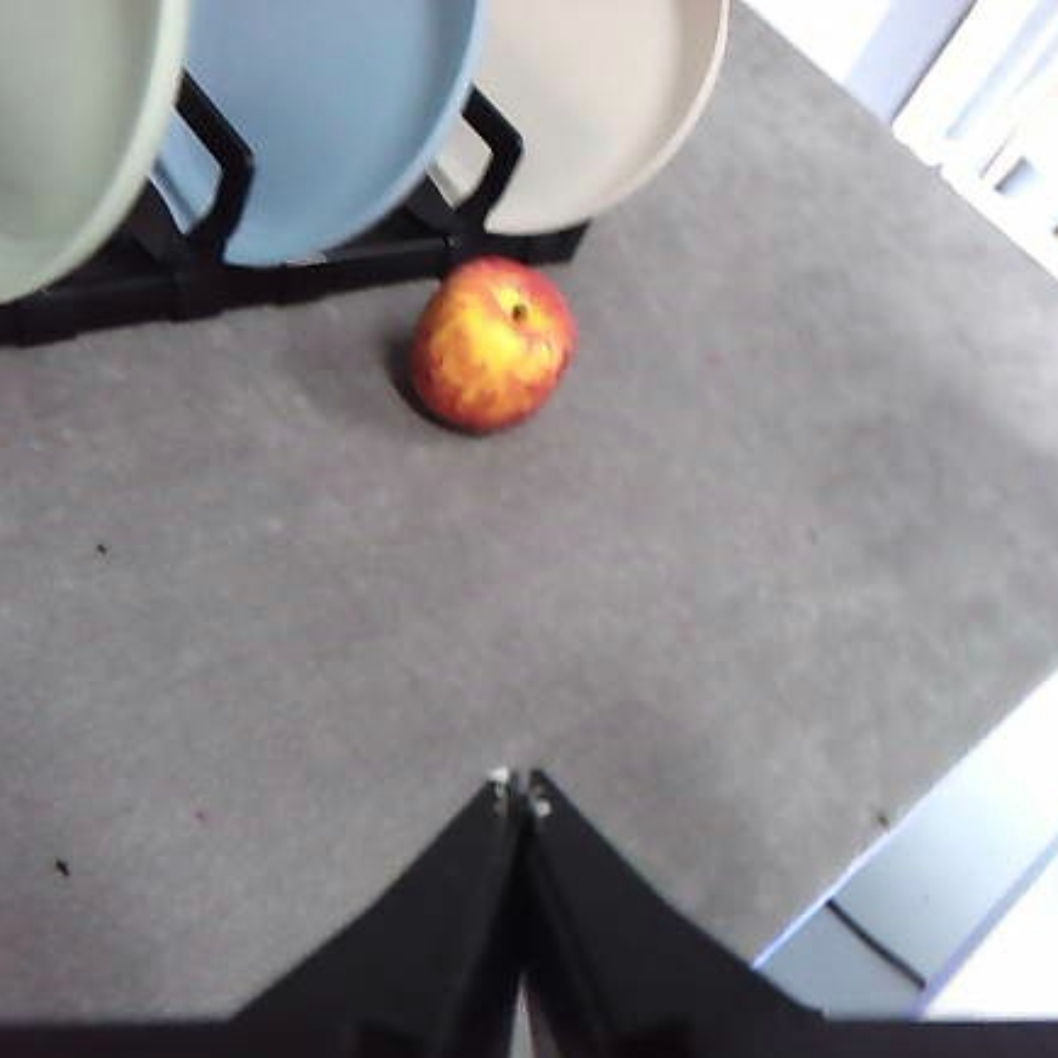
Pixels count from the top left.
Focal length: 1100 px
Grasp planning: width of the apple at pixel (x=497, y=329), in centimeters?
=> I'd say 6.5 cm.
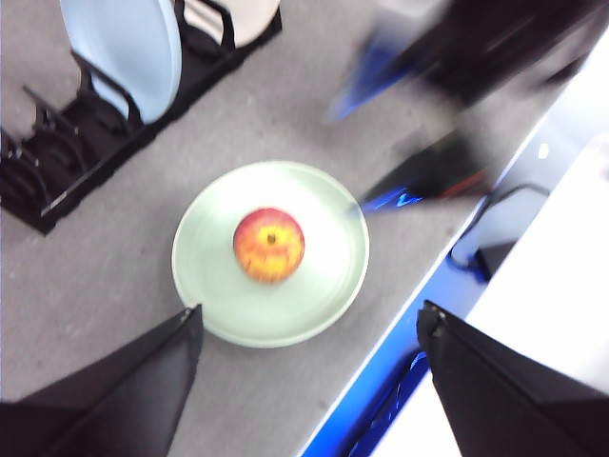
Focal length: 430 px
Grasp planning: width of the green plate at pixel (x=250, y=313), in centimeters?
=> I'd say 20.0 cm.
